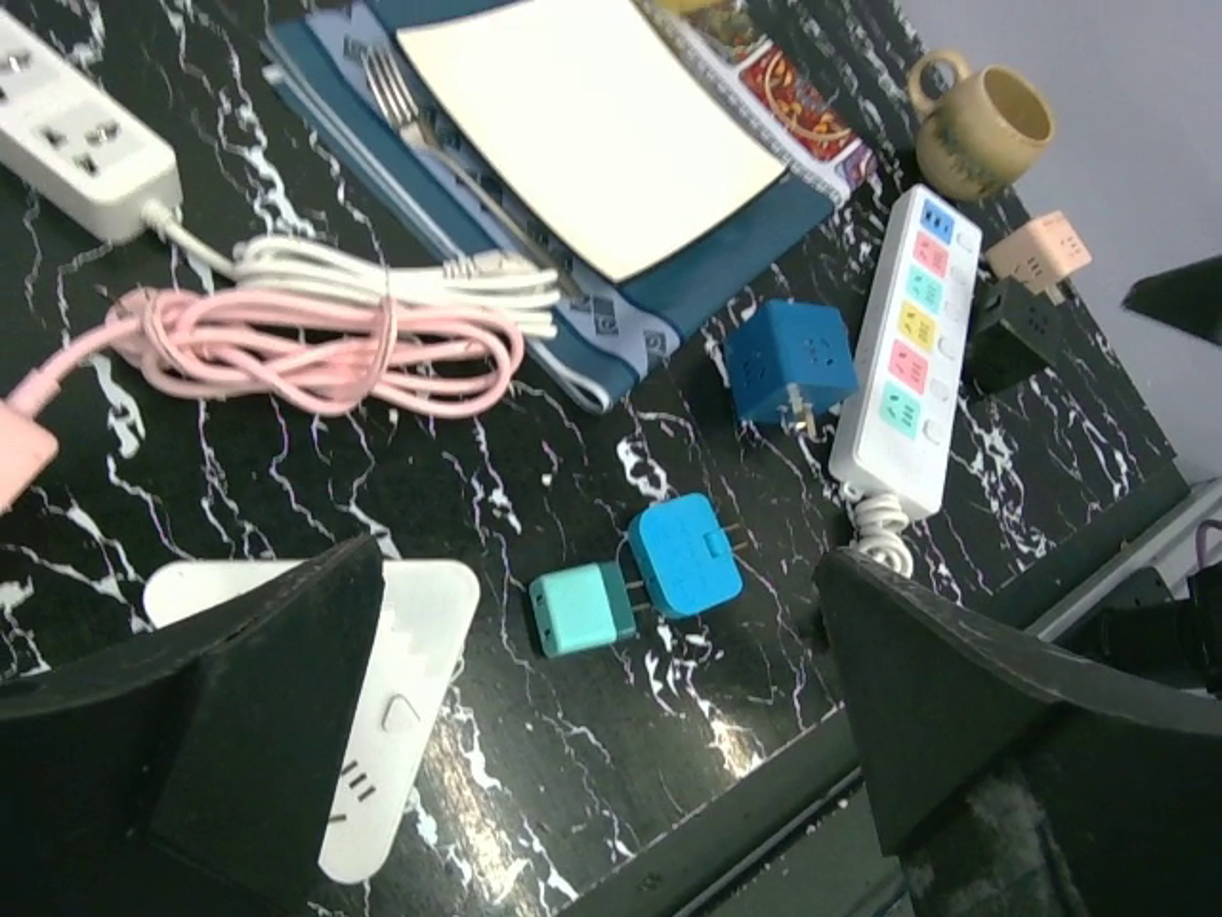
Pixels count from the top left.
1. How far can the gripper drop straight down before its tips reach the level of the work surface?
9.6 in.
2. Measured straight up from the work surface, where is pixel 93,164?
1.2 in.
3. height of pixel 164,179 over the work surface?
0.9 in.
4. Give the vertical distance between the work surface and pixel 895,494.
1.0 in.
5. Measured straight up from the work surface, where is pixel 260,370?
1.4 in.
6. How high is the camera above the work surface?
14.8 in.
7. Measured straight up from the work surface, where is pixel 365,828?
1.3 in.
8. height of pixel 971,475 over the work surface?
0.0 in.
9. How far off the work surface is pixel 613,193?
0.7 in.
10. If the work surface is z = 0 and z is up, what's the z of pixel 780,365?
2.2 in.
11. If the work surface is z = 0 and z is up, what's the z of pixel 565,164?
0.7 in.
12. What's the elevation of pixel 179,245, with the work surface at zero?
0.0 in.
